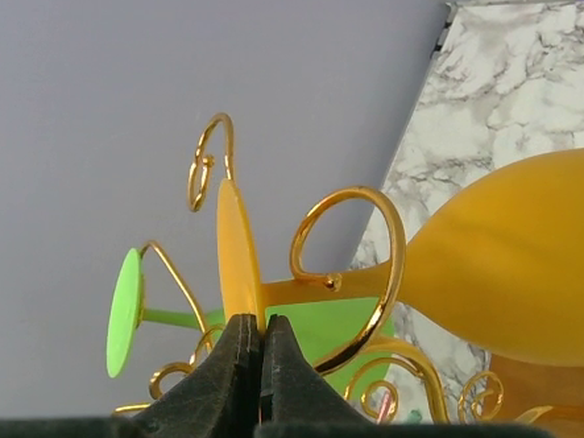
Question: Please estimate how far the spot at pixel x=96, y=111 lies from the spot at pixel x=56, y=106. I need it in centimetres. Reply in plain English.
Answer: From the spot at pixel x=96, y=111 to the spot at pixel x=56, y=106 it is 4.4 cm.

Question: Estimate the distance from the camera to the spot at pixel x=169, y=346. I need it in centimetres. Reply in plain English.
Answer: The spot at pixel x=169, y=346 is at a depth of 72.0 cm.

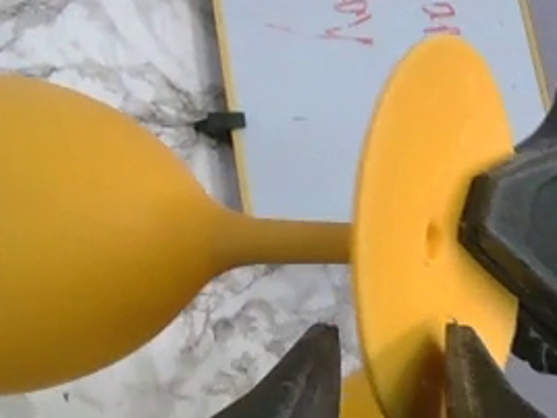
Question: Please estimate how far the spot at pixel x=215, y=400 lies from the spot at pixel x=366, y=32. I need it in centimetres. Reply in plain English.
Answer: From the spot at pixel x=215, y=400 to the spot at pixel x=366, y=32 it is 33.8 cm.

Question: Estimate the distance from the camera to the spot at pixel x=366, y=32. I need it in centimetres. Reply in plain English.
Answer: The spot at pixel x=366, y=32 is at a depth of 72.1 cm.

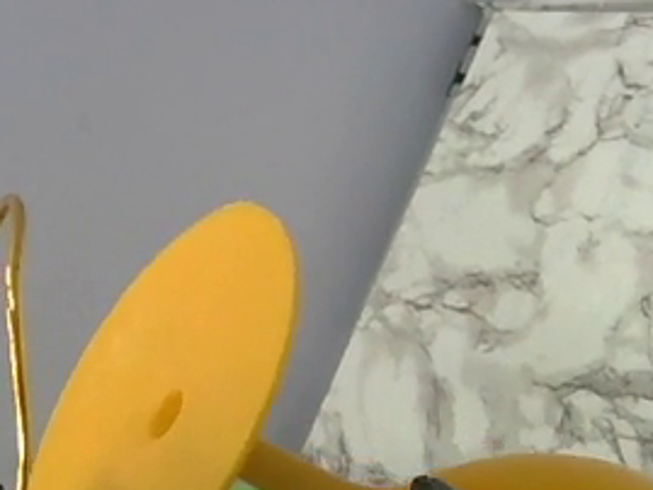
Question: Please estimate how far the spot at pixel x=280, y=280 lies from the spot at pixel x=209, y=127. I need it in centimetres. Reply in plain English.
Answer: From the spot at pixel x=280, y=280 to the spot at pixel x=209, y=127 it is 57.4 cm.

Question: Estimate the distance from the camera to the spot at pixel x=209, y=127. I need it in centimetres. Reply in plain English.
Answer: The spot at pixel x=209, y=127 is at a depth of 70.4 cm.

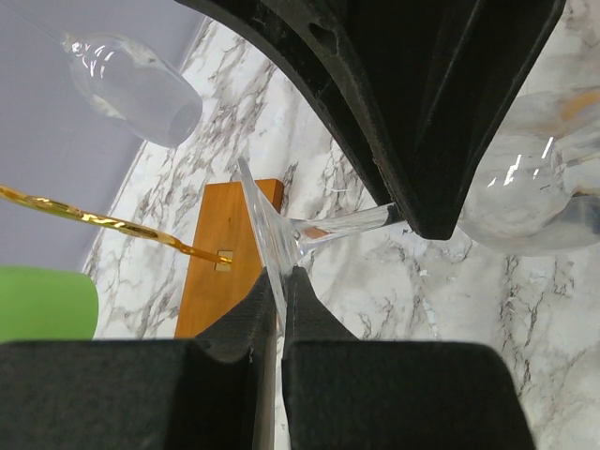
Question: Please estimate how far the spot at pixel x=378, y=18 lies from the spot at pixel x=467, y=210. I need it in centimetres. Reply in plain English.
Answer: From the spot at pixel x=378, y=18 to the spot at pixel x=467, y=210 it is 8.3 cm.

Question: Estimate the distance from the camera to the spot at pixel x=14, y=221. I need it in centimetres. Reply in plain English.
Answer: The spot at pixel x=14, y=221 is at a depth of 55.1 cm.

